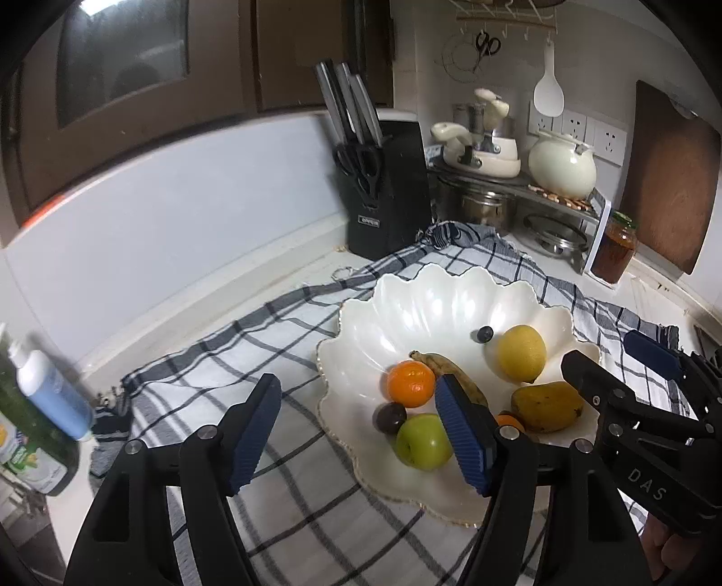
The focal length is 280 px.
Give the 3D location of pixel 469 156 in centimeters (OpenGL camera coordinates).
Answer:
(22.0, 29.4, -45.6)

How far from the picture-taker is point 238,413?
0.270ft

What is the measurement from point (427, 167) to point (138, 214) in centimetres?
53.2

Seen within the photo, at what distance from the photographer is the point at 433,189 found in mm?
560

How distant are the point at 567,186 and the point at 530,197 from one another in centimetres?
9.4

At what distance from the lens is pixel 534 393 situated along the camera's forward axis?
0.710 feet

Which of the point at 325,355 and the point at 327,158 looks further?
the point at 327,158

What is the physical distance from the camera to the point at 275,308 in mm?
365

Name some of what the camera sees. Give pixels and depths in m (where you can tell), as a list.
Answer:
- mango (547, 407): 0.199 m
- black knife block (388, 189): 0.389 m
- dark plum (391, 417): 0.225 m
- cream kettle (562, 167): 0.373 m
- white scalloped bowl (451, 302): 0.325 m
- blue-white bottle (50, 392)

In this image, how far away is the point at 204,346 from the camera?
0.318 m

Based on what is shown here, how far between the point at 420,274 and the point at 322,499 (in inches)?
10.32

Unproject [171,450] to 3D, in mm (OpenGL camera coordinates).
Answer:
(-59, -46, -65)

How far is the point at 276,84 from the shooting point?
33.2 centimetres

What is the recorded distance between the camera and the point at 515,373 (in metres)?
0.248

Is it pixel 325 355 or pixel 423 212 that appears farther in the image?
pixel 423 212

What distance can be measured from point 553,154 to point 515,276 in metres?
0.268

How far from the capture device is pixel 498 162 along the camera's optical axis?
44.3cm

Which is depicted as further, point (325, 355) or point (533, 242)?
point (533, 242)
